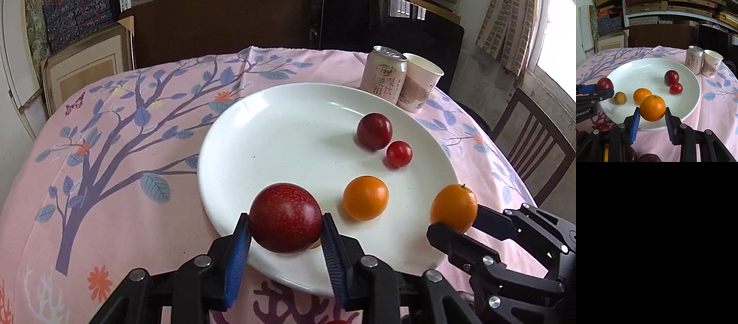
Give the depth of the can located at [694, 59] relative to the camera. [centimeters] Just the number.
26.1
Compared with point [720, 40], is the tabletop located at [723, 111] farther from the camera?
no
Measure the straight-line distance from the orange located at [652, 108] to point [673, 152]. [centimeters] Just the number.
9.8
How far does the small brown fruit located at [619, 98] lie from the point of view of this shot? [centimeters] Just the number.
17.6
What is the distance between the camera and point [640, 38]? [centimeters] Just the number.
103.2
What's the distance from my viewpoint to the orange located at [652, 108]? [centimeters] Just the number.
10.2
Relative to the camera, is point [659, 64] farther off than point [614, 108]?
yes
